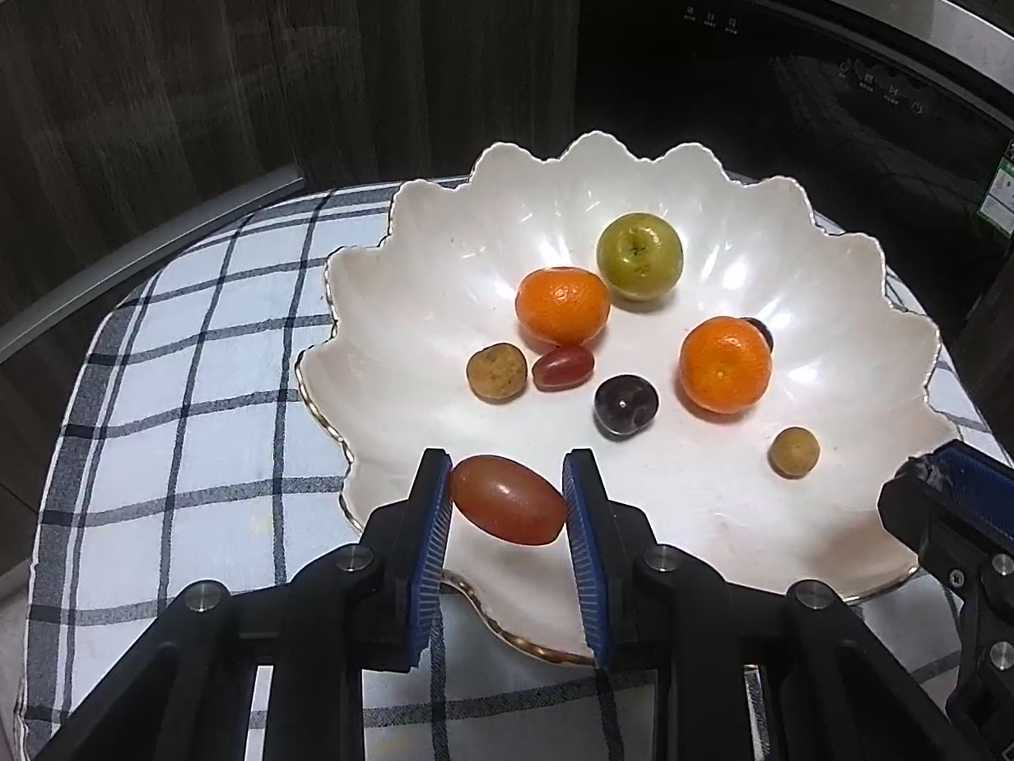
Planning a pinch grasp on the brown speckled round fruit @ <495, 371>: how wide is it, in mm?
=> ~28 mm
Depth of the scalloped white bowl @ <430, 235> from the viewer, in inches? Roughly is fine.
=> ~10 in
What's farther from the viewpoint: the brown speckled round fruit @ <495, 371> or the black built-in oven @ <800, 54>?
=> The black built-in oven
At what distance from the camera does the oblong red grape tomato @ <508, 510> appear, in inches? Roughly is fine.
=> ~4 in
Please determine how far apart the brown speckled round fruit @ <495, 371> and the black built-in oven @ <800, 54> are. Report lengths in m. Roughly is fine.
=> ~0.46 m
